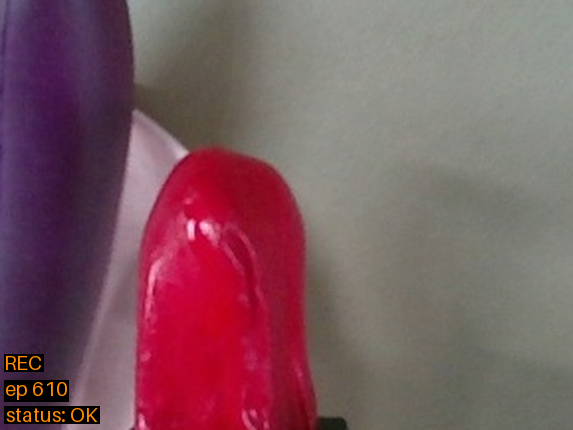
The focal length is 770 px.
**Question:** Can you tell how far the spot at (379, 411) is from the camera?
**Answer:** 243 mm

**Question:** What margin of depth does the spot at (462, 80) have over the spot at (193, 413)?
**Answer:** 96 mm

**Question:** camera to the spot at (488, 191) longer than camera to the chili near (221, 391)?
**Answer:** yes

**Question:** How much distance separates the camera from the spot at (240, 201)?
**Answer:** 127 mm

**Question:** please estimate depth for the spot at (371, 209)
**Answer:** 230 mm

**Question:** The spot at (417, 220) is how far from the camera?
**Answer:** 229 mm

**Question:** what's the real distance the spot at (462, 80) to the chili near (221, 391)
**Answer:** 132 mm

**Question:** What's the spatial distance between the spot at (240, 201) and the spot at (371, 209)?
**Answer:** 108 mm

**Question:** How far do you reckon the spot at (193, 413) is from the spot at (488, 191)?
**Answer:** 131 mm

